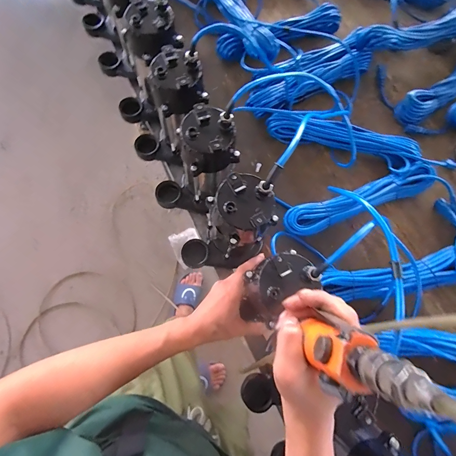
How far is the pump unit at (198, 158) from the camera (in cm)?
54.9
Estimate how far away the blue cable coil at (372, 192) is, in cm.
65.5
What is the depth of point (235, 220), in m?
0.461
